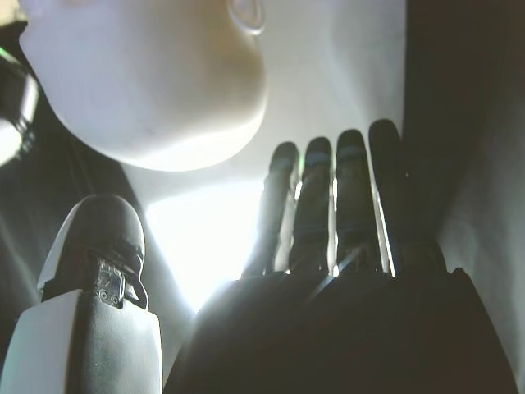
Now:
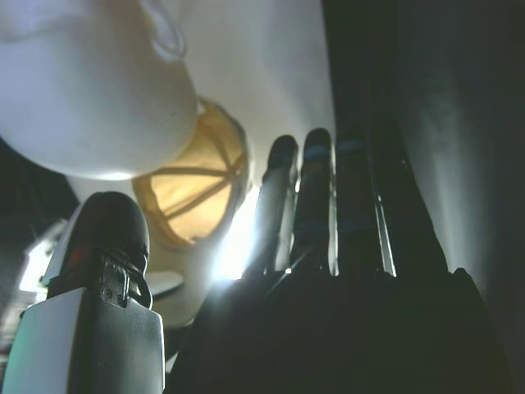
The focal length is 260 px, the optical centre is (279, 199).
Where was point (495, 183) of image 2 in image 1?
out of view
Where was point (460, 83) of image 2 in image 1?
out of view
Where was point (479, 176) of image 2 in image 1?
out of view
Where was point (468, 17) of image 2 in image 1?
out of view
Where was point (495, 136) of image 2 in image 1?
out of view
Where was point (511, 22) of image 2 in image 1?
out of view
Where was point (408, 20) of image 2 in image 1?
out of view
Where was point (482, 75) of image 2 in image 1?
out of view
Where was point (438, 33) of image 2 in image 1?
out of view
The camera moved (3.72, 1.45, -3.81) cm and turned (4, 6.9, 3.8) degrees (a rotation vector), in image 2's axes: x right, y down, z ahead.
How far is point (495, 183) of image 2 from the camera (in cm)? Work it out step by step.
Same point in image 1: out of view, so can't triangulate
Depth by eye ~ 39.8 cm
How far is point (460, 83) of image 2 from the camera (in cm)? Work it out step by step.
Same point in image 1: out of view, so can't triangulate
Depth by eye ~ 37.2 cm
